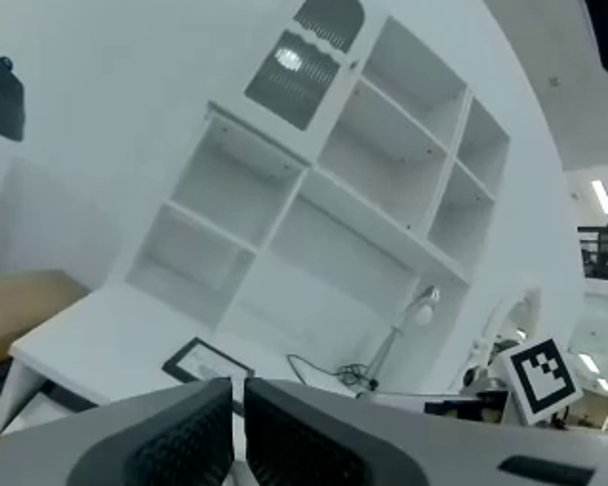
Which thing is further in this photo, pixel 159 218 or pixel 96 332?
pixel 159 218

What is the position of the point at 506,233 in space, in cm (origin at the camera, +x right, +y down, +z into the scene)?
(102.4, -4.2, 136.8)

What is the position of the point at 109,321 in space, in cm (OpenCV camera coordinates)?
(-33.2, 14.2, 41.9)

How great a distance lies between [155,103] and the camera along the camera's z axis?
77.8 cm

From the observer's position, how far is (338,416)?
0.080 metres

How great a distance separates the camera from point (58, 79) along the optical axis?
65.1 centimetres

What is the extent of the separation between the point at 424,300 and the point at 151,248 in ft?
2.705

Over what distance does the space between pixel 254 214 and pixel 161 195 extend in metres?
0.343

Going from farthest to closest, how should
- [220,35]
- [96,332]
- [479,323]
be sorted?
[479,323] > [220,35] > [96,332]

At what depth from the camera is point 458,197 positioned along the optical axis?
3.506 ft

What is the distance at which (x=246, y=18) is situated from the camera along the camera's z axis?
868 mm

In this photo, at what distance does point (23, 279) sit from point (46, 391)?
32.3 cm

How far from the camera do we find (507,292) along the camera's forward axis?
1402 mm

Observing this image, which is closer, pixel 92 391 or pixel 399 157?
pixel 92 391

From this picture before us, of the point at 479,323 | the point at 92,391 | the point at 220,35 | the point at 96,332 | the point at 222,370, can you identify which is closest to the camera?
the point at 92,391

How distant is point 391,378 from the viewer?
0.981m

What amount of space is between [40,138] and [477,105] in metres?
1.532

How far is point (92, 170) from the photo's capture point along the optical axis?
0.718 m

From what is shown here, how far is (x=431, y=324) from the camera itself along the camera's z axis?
3.197ft

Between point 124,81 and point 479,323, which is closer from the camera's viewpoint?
point 124,81

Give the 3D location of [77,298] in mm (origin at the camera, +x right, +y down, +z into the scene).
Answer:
(-554, 145, 568)

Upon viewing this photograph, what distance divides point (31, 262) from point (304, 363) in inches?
37.76

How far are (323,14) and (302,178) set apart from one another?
0.501 metres
